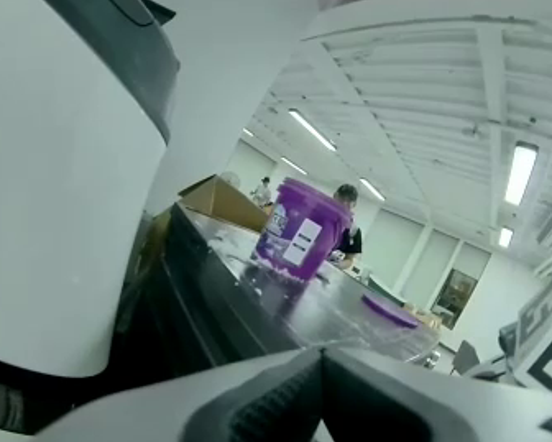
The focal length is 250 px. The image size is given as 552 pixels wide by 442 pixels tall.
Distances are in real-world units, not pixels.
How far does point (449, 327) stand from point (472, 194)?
2.606 meters

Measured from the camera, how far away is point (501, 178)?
211.6 cm

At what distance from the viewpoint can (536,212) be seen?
2.232 meters

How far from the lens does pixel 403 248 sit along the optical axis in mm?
4450

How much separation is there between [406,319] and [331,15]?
2.045 meters

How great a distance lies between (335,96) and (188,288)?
3.105 m

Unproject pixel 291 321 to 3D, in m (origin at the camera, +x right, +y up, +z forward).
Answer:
(0.016, -0.114, 0.269)

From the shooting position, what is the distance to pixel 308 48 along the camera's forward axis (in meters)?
2.307

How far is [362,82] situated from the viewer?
249.6 cm

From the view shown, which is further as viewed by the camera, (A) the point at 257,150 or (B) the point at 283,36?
(A) the point at 257,150

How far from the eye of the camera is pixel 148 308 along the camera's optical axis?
0.507 metres

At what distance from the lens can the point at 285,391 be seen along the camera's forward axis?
7.8 centimetres

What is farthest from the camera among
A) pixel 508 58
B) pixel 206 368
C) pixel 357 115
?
pixel 357 115

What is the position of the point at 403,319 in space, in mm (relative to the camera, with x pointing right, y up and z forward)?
(283, -226, 488)

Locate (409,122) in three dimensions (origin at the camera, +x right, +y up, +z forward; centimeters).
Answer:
(159.0, 122.8, 262.6)

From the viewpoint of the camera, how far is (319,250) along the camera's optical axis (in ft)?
1.493

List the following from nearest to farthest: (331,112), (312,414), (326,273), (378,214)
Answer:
(312,414)
(326,273)
(331,112)
(378,214)

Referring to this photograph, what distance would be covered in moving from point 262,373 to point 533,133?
2513mm

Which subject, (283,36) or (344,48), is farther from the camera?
(344,48)

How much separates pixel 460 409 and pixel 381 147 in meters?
3.990

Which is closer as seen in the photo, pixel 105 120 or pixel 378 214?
pixel 105 120

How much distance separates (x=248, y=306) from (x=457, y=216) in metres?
4.981

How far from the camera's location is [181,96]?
4.099 ft
